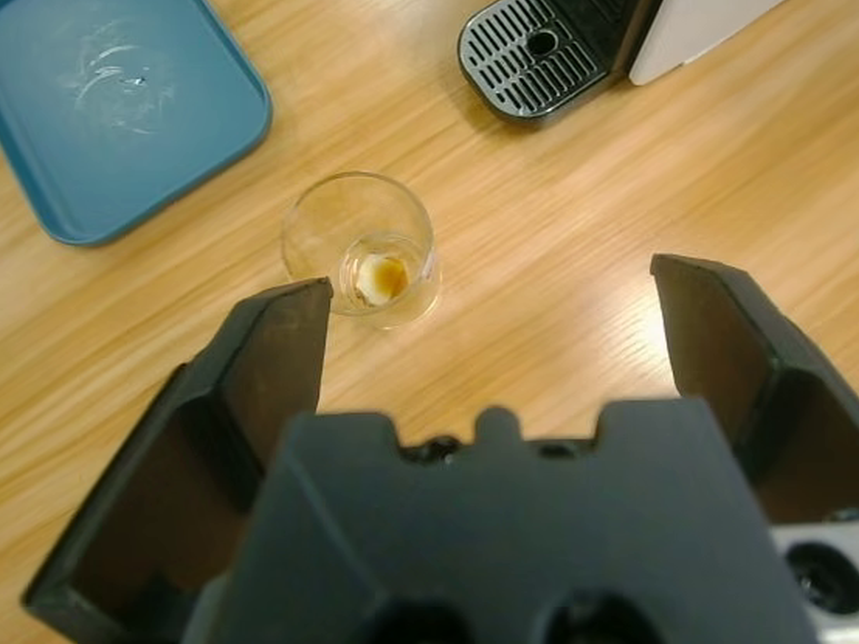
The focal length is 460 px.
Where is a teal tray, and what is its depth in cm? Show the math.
Location: (110, 75)
Opposite edges: (0, 142), (208, 7)
Size in the image = sqrt((208 - 0)**2 + (142 - 7)**2) = 248 px
Physical size ~ 17.0 cm
Depth = focal length * physical size / size in the image = 460 * 17.0 / 248 = 31.5 cm
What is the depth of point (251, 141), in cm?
30.1
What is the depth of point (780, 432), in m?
0.080
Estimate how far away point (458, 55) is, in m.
0.297
